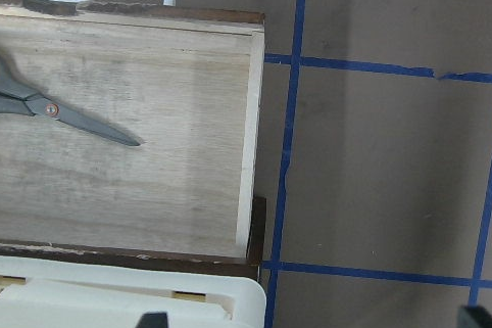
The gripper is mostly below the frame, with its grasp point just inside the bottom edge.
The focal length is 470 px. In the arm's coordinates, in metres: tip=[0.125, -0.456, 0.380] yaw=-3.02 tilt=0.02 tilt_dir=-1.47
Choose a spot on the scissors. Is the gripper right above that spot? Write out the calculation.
Scissors: at (28, 99)
Where the gripper would land: (288, 172)
Error right in the image ≈ -0.224 m
Error up in the image ≈ 0.085 m
Image right, in the arm's axes = (cos(yaw), sin(yaw)) = (cos(-3.02), sin(-3.02)) = (-0.993, -0.121)
Image up, in the arm's axes = (-sin(yaw), cos(yaw)) = (0.121, -0.993)
Move = error right × image right + error up × image up = -0.224 × (-0.993, -0.121) + 0.085 × (0.121, -0.993) = (0.233, -0.057) m
New position = tip + move = (0.125, -0.456) + (0.233, -0.057) = (0.358, -0.513) m
Length of the move = √(0.233² + (-0.057)²) = 0.240 m
Lined up (within 0.02 m)? 0.240 ≥ 0.02, so no
